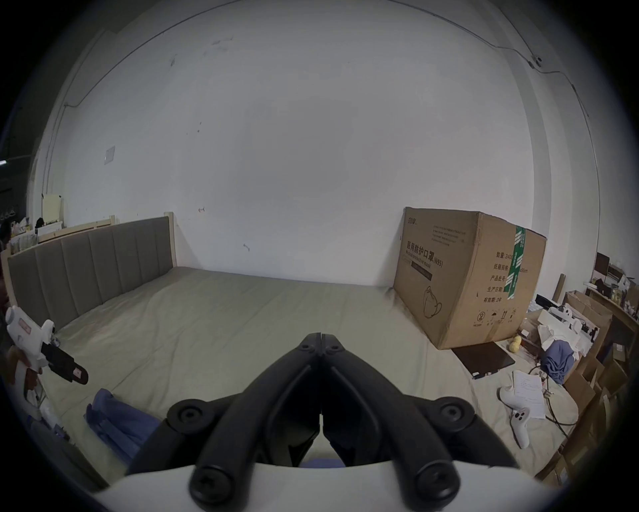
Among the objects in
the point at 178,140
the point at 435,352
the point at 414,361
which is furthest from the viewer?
the point at 178,140

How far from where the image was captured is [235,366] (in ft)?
1.415

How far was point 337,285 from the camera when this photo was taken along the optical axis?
1085 mm

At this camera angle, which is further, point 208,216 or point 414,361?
point 208,216

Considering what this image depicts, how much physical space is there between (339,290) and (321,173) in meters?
0.655

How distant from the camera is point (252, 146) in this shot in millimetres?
949

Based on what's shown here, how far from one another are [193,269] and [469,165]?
197.2cm

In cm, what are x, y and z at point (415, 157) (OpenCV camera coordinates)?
(57.6, -58.6, 93.7)

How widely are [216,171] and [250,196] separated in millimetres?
290

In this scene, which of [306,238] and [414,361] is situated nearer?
[414,361]

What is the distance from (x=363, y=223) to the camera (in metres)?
1.053

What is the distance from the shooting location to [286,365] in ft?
0.248

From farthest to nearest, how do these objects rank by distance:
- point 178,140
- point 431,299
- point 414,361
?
point 178,140 > point 431,299 > point 414,361

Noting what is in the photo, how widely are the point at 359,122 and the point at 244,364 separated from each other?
124.5 cm

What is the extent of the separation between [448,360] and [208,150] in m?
1.606

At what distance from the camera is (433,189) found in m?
0.980

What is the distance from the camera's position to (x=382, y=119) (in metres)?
0.886

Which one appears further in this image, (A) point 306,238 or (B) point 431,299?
(A) point 306,238

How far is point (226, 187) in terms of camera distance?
1.011 meters

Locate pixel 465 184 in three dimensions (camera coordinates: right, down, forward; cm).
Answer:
(96.2, -47.5, 94.9)

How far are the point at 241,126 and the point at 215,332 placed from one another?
1.112 metres

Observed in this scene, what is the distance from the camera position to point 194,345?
18.34 inches

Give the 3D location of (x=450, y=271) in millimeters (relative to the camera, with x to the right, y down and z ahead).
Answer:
(466, 54, 569)
